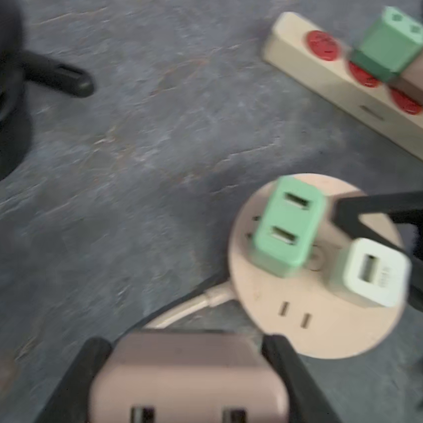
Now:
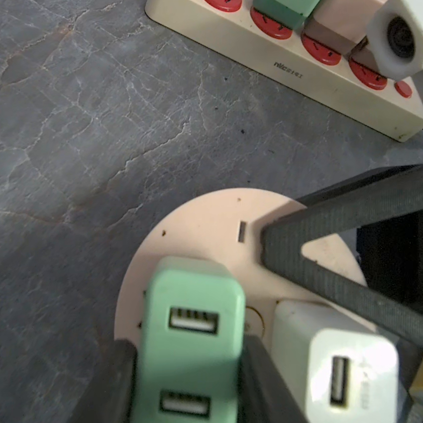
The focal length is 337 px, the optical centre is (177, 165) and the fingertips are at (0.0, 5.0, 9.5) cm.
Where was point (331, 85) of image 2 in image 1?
[410, 131]
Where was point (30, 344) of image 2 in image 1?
[155, 245]
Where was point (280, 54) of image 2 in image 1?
[366, 99]
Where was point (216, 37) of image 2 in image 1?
[313, 78]
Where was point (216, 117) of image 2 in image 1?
[302, 138]
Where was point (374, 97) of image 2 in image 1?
out of view
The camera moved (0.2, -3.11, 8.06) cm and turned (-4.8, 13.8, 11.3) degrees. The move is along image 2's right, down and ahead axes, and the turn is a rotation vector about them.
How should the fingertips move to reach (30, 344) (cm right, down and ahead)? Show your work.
Match in image 1: (155, 245)
Lens distortion: small
Corrected for the turn = (155, 245) rotated by (4.8, -13.8, -11.3) degrees = (86, 229)
Parallax in y = 229 - 344 = -115 px
Pixels from centre = 229 - 165 = 64 px
Depth = (focal length * move down - pixels from centre * move ahead) / parallax = (337 * (-3.11) - 64 * 8.06) / (-115) = (-1048.07 - 515.84) / (-115) = -1563.91 / (-115) = 13.6 cm
Right of the camera ≈ -6.0 cm
Down from the camera ≈ 6.8 cm
From the fingertips = (right, down, depth) - fingertips = (-6.0, 6.8, 13.6) - (0.0, 5.0, 9.5) = (-6.0, 1.8, 4.1) cm
Between the fingers? no
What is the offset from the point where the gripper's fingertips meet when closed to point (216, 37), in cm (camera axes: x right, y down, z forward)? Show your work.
Match in image 1: (313, 78)
Lens distortion: small
Corrected for the turn = (313, 78) rotated by (4.8, -13.8, -11.3) degrees = (207, 37)
Parallax in x = 207 - 216 = -9 px, too small to triangulate
Depth by eye ≈ 25.5 cm
Right of the camera ≈ 2.9 cm
Down from the camera ≈ -9.1 cm
From the fingertips = (right, down, depth) - fingertips = (2.9, -9.1, 25.5) - (0.0, 5.0, 9.5) = (2.9, -14.1, 16.0) cm
Between the fingers? no
